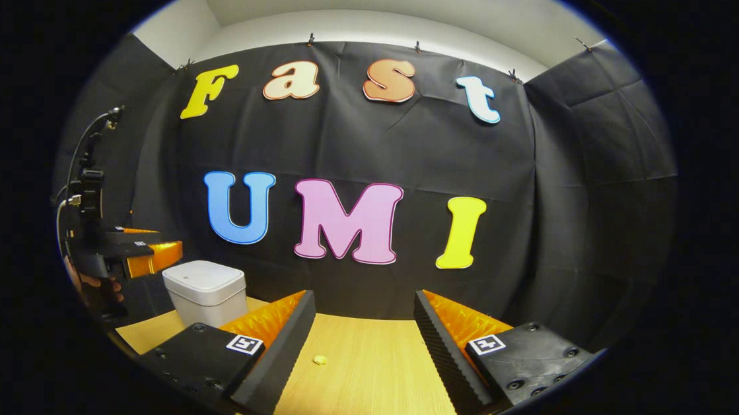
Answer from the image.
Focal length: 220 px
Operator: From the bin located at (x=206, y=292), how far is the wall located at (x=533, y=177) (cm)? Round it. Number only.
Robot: 117
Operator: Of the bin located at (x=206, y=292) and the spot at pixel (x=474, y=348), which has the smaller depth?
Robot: spot at pixel (x=474, y=348)
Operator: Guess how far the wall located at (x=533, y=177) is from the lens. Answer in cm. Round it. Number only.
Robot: 67
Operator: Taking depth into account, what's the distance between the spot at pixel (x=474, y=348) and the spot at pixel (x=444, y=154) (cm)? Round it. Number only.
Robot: 71
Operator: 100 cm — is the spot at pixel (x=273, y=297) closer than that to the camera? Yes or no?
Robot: Yes
